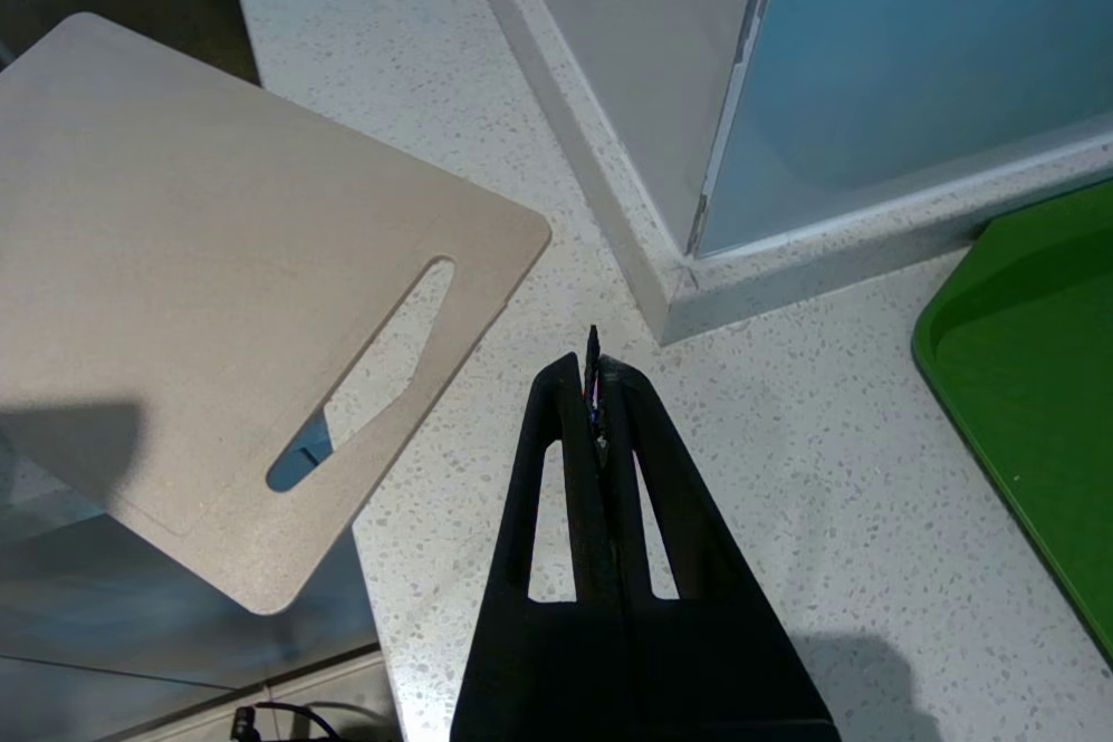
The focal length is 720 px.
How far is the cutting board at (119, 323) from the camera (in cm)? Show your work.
Real size ≈ 24.6 cm
Edges: (28, 457), (275, 96)
Size in the image = √((275 - 28)² + (457 - 96)²) = 437 px
Distance = focal length × real size / size in the image = 720 × 24.6 / 437 = 40.5 cm
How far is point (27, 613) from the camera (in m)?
0.490
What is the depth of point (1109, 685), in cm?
28.6
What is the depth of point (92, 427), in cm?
35.0
